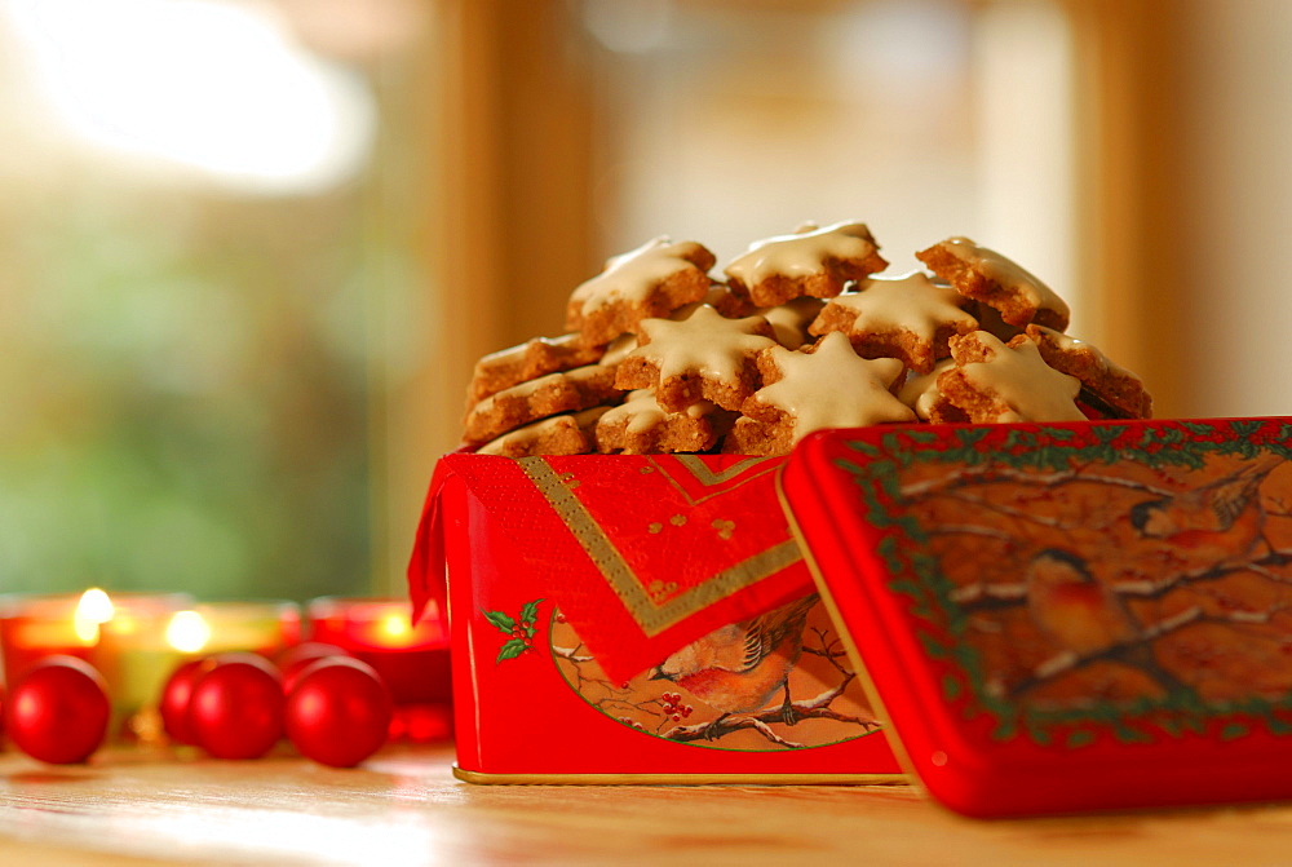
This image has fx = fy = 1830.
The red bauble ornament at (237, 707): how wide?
0.034 metres
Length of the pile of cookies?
0.188 metres
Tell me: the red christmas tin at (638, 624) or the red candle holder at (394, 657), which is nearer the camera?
the red christmas tin
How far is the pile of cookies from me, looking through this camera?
0.504 metres
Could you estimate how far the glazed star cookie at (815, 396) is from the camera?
0.489 metres
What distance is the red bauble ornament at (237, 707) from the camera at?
0.582 metres
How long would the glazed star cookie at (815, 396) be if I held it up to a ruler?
0.049 metres
